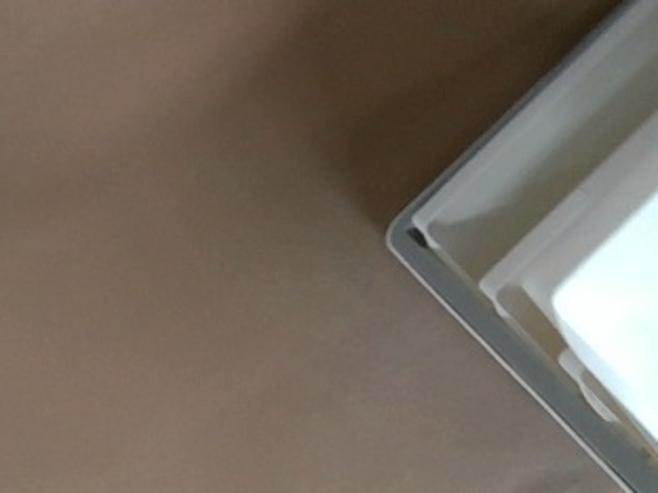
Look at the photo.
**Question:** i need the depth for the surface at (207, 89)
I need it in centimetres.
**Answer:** 36.8 centimetres.

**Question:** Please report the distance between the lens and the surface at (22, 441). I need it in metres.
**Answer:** 0.423 metres.

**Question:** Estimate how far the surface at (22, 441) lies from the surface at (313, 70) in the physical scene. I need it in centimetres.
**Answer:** 24.4 centimetres.

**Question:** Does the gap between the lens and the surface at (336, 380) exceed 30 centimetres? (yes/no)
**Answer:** Yes.

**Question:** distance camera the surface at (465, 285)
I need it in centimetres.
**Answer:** 41.7 centimetres.

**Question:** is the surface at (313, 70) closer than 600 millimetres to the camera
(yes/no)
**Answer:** Yes.

